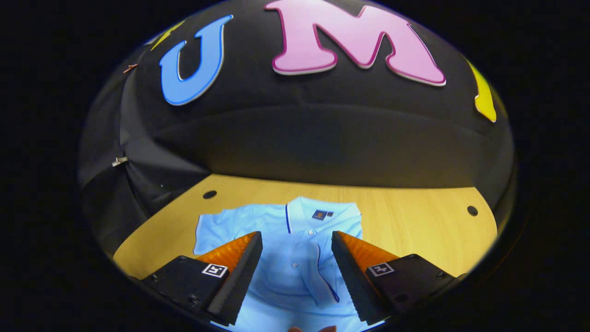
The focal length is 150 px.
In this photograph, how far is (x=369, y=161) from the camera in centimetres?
31.1

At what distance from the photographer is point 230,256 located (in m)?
0.089

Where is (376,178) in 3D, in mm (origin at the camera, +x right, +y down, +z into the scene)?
(210, 25, 340)

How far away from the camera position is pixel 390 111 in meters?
0.221

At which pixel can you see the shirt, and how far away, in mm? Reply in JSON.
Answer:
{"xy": [295, 249], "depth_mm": 222}

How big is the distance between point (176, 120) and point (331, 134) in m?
0.473

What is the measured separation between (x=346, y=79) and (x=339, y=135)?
13.2cm

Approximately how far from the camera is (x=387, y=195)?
0.327m

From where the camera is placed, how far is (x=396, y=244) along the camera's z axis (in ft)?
0.626

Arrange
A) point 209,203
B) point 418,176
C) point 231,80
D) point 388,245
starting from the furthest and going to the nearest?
1. point 209,203
2. point 418,176
3. point 231,80
4. point 388,245

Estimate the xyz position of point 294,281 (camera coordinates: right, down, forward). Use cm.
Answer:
(-0.2, 19.2, 16.3)

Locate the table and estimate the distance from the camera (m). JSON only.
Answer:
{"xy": [415, 221], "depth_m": 0.225}

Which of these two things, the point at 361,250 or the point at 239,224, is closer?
the point at 361,250

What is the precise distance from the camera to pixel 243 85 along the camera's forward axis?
0.248 meters

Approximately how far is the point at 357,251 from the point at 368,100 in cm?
26.8

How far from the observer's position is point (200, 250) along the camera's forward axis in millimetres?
208

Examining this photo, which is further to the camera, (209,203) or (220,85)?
(209,203)

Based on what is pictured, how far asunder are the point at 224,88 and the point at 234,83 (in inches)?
1.23

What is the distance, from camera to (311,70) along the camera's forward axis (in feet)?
0.668
